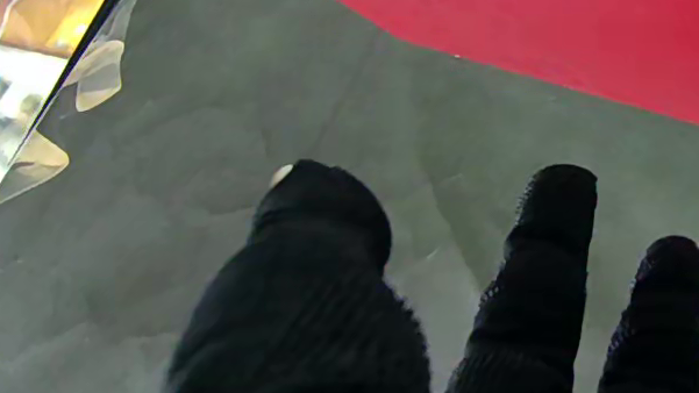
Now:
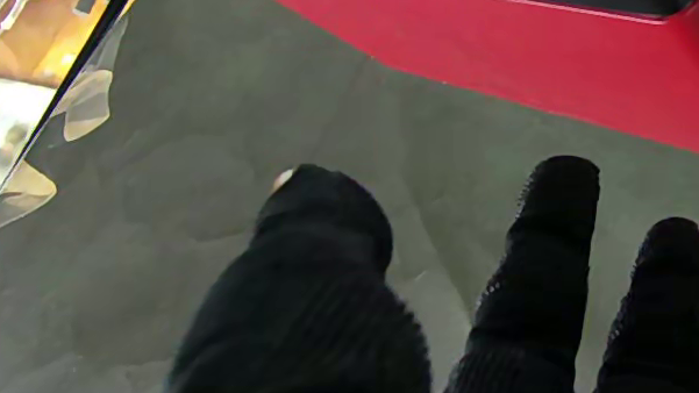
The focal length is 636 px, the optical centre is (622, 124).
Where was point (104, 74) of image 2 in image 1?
[115, 45]
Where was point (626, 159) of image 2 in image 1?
[642, 143]
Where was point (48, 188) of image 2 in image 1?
[60, 159]
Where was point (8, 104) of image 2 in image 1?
[22, 73]
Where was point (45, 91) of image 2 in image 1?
[58, 61]
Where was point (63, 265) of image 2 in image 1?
[75, 235]
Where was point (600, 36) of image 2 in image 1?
[633, 5]
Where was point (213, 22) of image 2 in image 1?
out of view
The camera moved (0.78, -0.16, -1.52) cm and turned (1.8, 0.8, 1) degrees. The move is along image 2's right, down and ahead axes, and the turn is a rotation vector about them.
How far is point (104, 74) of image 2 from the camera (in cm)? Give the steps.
Same point in image 1: (115, 45)
Lens distortion: small
Without the rotation = (115, 45) rotated by (-1.8, -0.8, -1) degrees = (101, 73)
Parallax in x = 101 - 104 = -3 px, too small to triangulate
Estimated depth ≈ 86.6 cm
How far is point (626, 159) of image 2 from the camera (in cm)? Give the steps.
Same point in image 1: (642, 143)
Lens distortion: small
Without the rotation = (642, 143) rotated by (-1.8, -0.8, -1) degrees = (634, 163)
Parallax in x = 634 - 626 = 8 px, too small to triangulate
Estimated depth ≈ 63.5 cm
